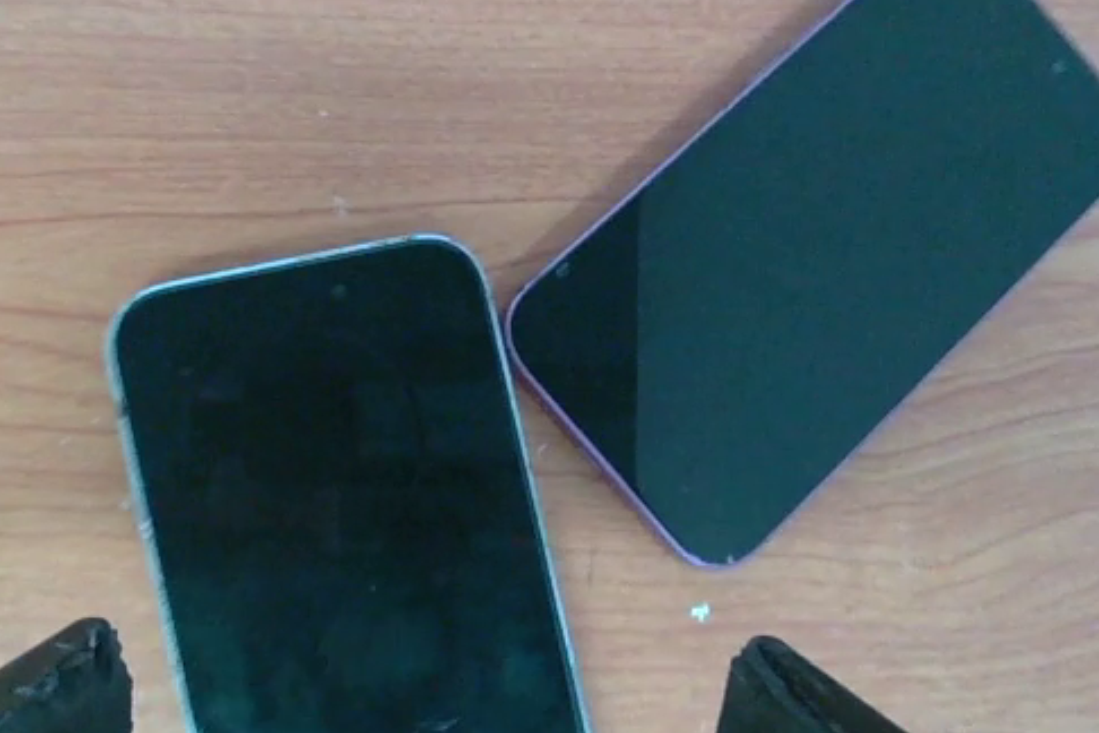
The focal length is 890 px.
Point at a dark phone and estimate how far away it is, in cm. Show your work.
Position in the image: (754, 308)
Edge pixels: (715, 118), (935, 364)
Size in pixels = √((935 − 715)² + (364 − 118)²) = 330 px
Actual size ≈ 7.0 cm
Distance = focal length × actual size / size in pixels = 890 × 7.0 / 330 = 18.9 cm
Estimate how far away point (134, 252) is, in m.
0.17
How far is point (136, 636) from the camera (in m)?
0.16
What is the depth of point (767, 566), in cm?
18.5
